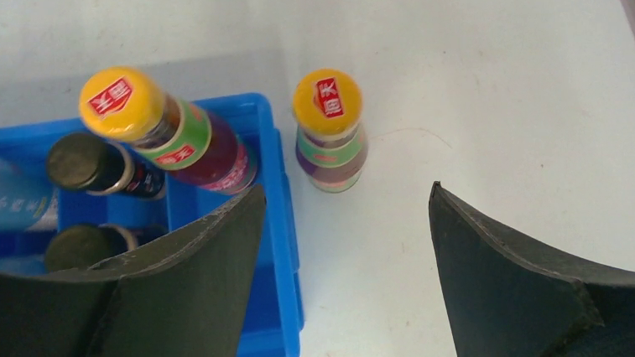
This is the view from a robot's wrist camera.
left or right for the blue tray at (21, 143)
Left.
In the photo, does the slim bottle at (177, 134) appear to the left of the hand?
Yes.
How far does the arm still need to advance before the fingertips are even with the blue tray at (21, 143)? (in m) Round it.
0.10 metres.
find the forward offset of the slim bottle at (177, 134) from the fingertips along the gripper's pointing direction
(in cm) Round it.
5 centimetres.
